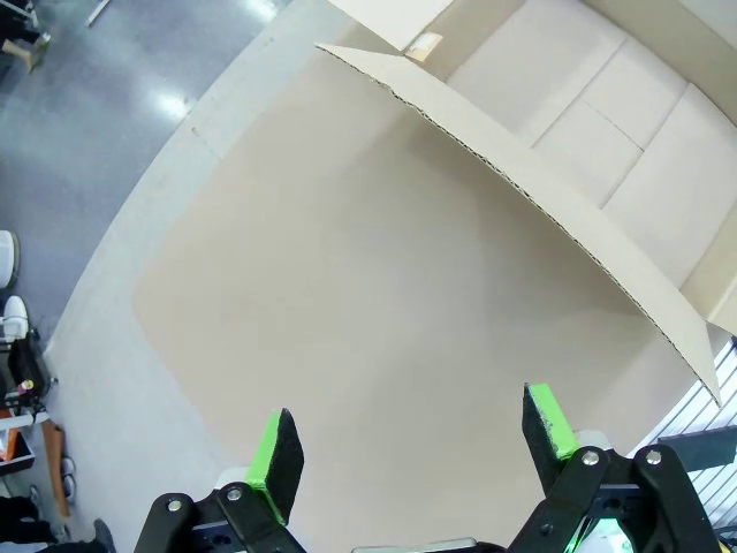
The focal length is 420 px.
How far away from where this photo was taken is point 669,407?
0.35m

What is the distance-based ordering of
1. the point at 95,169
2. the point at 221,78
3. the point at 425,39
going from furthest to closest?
the point at 95,169, the point at 221,78, the point at 425,39

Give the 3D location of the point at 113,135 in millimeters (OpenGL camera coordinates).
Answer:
(-1319, 765, -1810)

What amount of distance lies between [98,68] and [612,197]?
2706 mm

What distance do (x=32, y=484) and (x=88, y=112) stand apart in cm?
259.6

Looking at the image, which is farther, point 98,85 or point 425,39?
point 98,85

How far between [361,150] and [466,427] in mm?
326

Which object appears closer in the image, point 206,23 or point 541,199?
point 541,199

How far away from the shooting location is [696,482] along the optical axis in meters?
0.44

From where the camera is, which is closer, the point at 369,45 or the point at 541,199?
the point at 541,199

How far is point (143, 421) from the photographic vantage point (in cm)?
167.3

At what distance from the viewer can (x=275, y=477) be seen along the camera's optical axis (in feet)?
0.35

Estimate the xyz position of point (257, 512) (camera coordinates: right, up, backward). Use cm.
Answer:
(-2.6, -5.4, -8.6)

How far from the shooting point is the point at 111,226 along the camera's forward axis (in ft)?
5.82

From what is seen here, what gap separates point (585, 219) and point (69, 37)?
3423mm

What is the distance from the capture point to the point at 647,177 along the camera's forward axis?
36.1cm

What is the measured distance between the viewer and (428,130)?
0.44 meters

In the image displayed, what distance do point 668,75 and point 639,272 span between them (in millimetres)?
311

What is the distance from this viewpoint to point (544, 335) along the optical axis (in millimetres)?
394

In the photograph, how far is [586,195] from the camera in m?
0.38

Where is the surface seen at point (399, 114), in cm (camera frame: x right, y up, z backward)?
(3.7, 18.9, -44.6)

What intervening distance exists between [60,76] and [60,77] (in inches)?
0.44

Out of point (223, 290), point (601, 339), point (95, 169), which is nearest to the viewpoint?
point (601, 339)
